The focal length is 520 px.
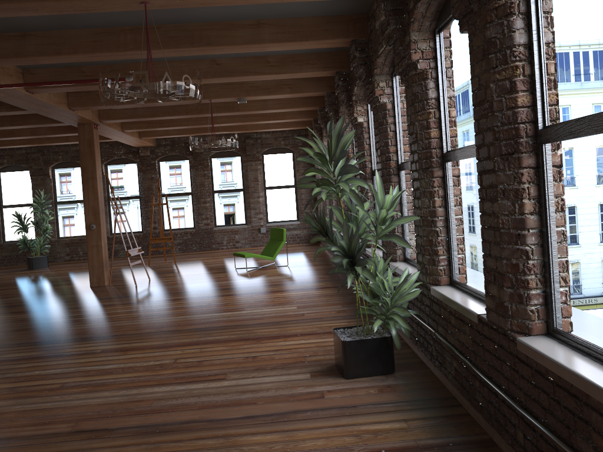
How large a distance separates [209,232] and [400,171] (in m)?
10.0

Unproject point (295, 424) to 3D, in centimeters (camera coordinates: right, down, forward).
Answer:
(-4, 145, 339)

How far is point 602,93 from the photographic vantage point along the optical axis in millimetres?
2153

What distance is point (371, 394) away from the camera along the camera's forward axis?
12.5 feet

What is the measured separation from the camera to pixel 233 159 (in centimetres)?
1496

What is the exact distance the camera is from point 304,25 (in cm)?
562

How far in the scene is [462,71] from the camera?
3.66 metres

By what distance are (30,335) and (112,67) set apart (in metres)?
4.06

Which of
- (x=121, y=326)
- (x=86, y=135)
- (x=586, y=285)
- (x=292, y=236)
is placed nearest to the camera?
(x=586, y=285)

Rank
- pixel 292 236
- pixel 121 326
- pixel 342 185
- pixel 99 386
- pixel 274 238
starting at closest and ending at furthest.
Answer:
pixel 342 185 → pixel 99 386 → pixel 121 326 → pixel 274 238 → pixel 292 236

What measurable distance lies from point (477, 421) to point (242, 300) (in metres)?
4.77

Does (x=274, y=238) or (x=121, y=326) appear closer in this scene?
(x=121, y=326)

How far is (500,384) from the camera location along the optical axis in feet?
9.63

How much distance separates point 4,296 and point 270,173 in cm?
756

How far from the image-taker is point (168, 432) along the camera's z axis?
3.40m

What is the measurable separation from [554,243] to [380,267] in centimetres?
205

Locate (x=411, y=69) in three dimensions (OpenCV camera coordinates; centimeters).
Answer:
(90, -108, 425)

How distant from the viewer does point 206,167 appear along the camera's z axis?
1474 cm

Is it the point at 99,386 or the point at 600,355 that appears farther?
the point at 99,386

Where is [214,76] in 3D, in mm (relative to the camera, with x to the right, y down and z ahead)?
(-1178, -1694, 7027)

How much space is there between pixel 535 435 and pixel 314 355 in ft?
8.18

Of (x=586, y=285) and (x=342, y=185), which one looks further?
(x=342, y=185)

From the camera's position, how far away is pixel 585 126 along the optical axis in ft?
7.30
